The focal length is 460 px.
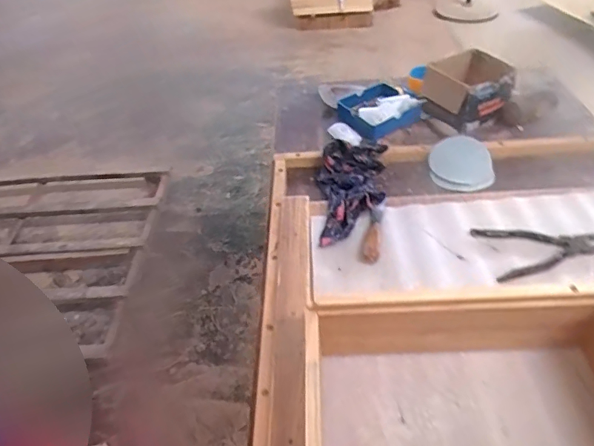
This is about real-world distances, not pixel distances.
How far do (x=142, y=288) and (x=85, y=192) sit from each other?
701 mm

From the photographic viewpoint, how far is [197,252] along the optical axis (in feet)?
6.015

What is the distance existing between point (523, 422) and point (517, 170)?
492mm

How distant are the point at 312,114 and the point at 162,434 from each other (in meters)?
1.019

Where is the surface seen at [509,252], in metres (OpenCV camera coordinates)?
(0.324, 0.045, 0.702)

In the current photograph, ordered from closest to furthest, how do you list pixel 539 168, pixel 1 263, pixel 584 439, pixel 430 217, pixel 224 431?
pixel 1 263, pixel 584 439, pixel 430 217, pixel 539 168, pixel 224 431

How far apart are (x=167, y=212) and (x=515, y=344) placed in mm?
1677

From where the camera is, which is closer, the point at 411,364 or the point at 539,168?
the point at 411,364

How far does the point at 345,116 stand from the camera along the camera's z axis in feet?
3.422

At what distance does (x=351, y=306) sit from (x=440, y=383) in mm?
153

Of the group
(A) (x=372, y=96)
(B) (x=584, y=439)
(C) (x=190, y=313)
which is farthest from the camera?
(C) (x=190, y=313)

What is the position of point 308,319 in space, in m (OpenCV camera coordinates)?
(0.014, 0.113, 0.544)

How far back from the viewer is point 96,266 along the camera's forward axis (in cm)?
175.1

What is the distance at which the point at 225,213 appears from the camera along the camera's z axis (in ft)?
6.566

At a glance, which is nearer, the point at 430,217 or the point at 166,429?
the point at 430,217

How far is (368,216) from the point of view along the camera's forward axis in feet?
2.547

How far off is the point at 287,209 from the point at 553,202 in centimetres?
44.3

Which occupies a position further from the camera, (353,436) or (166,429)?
(166,429)

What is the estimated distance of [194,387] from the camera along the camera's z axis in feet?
4.763

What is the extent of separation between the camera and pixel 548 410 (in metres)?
0.526

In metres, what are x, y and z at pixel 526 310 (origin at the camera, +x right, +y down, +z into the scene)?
(0.265, 0.101, 0.532)

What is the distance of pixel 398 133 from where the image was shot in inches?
38.80

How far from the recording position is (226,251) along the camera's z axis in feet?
5.959
